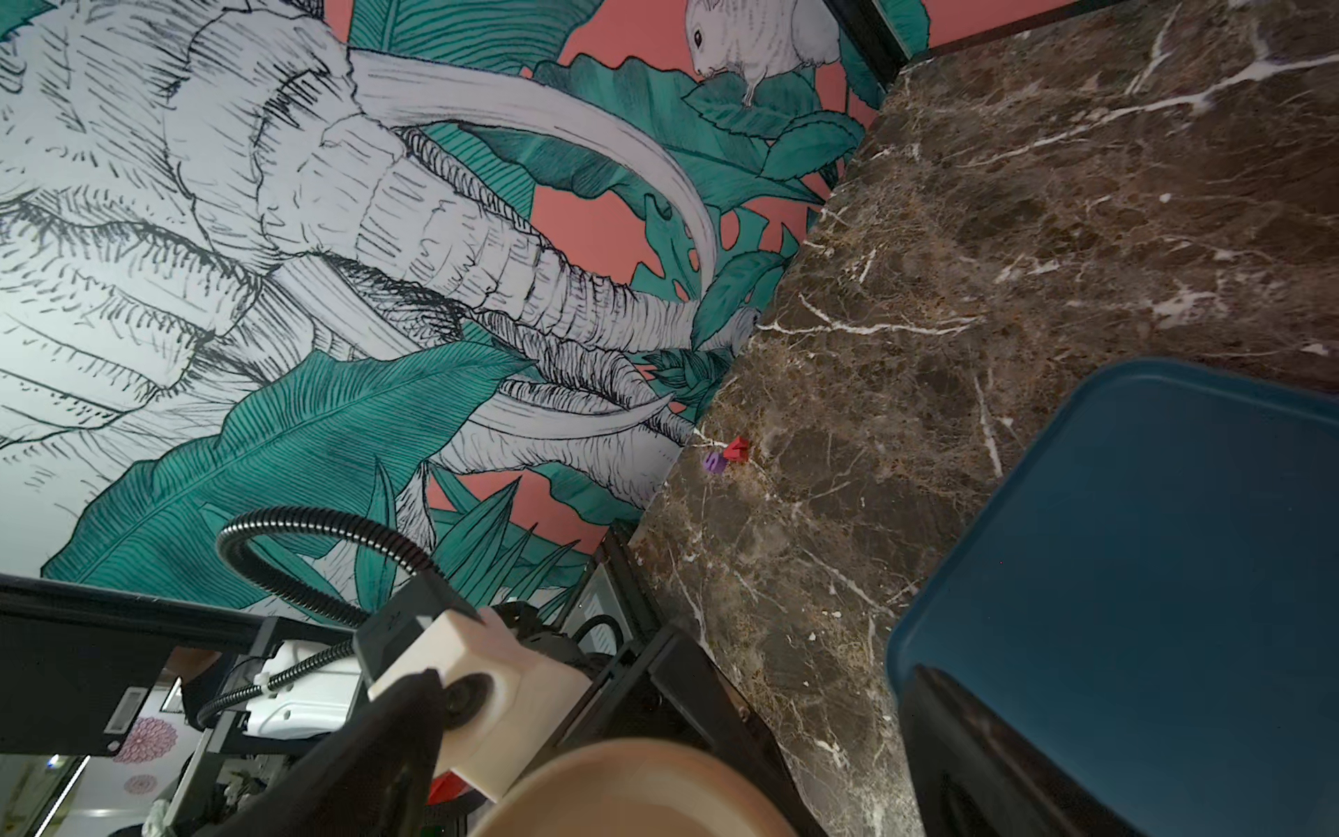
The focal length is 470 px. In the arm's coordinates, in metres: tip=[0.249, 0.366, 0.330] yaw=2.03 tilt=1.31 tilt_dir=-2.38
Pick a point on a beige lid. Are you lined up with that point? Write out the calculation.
Beige lid: pixel (625, 786)
Going straight down, the gripper lands at: (1097, 802)
Gap right in the picture ≈ -0.010 m
Gap up in the picture ≈ -0.014 m, after correcting for the viewing angle (in raw pixels, the point is above the landing spot)
Picture right, in the arm's axes = (cos(yaw), sin(yaw)) = (cos(2.03), sin(2.03)) = (-0.443, 0.896)
Picture up, in the arm's axes = (-sin(yaw), cos(yaw)) = (-0.896, -0.443)
Move = gap right · picture right + gap up · picture up = -0.010 · (-0.443, 0.896) + (-0.014) · (-0.896, -0.443) = (0.017, -0.003) m
New position = tip + move = (0.249, 0.366) + (0.017, -0.003) = (0.266, 0.363) m
Length of the move = √(0.017² + (-0.003)²) = 0.017 m
Lined up (within 0.02 m)? 0.017 < 0.02, so yes
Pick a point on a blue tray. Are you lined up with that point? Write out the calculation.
Blue tray: pixel (1127, 608)
Going straight down, the gripper lands at: (1097, 802)
Gap right in the picture ≈ 0.056 m
Gap up in the picture ≈ 0.079 m
Picture right, in the arm's axes = (cos(yaw), sin(yaw)) = (cos(2.03), sin(2.03)) = (-0.443, 0.896)
Picture up, in the arm's axes = (-sin(yaw), cos(yaw)) = (-0.896, -0.443)
Move = gap right · picture right + gap up · picture up = 0.056 · (-0.443, 0.896) + 0.079 · (-0.896, -0.443) = (-0.096, 0.015) m
New position = tip + move = (0.249, 0.366) + (-0.096, 0.015) = (0.153, 0.381) m
Length of the move = √((-0.096)² + 0.015²) = 0.097 m
Lined up (within 0.02 m)? 0.097 ≥ 0.02, so no
